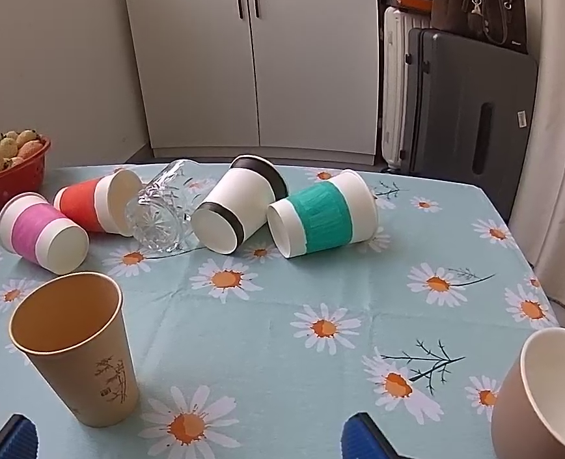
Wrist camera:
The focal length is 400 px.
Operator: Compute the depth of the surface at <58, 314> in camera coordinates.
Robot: 22.3 centimetres
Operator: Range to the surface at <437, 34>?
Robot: 99.1 centimetres
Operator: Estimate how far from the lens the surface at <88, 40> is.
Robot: 124.6 centimetres
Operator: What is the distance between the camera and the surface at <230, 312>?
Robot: 32.6 centimetres
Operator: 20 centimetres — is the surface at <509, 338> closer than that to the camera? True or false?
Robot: False
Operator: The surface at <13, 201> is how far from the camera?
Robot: 36.6 centimetres
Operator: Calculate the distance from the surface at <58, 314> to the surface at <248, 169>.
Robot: 24.7 centimetres
